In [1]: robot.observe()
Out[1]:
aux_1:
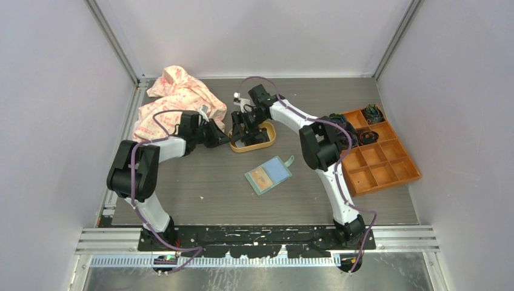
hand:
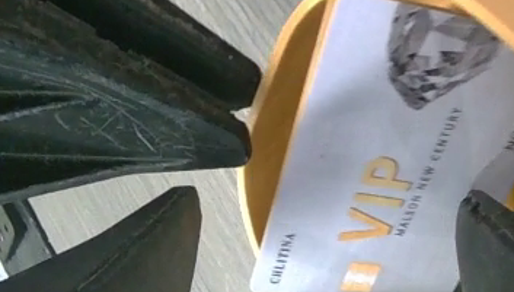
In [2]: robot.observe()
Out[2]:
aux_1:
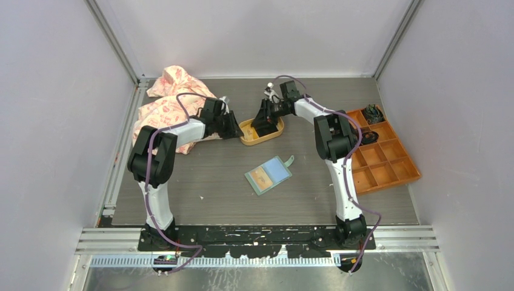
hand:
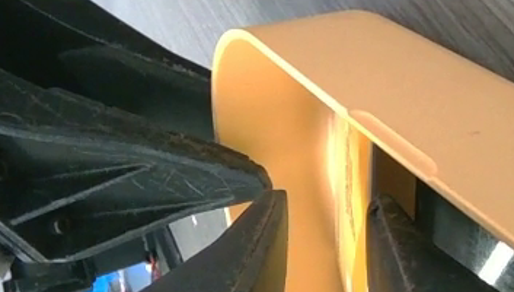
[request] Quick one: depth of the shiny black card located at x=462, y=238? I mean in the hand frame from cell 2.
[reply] Approx. 14.6 centimetres.
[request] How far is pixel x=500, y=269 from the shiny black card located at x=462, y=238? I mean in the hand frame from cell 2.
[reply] Approx. 1.3 centimetres.
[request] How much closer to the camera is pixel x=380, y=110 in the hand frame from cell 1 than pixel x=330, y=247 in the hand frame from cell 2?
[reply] 5.7 centimetres.
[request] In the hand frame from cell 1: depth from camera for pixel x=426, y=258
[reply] Approx. 15.7 centimetres.
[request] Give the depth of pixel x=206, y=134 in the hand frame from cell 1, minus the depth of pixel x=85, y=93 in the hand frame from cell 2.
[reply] -6.9 centimetres.
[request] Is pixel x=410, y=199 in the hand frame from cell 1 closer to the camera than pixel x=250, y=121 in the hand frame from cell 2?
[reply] Yes.
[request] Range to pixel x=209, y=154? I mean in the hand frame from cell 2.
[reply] Approx. 18.0 centimetres.
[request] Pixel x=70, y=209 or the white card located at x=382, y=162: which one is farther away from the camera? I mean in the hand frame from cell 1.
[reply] Pixel x=70, y=209.
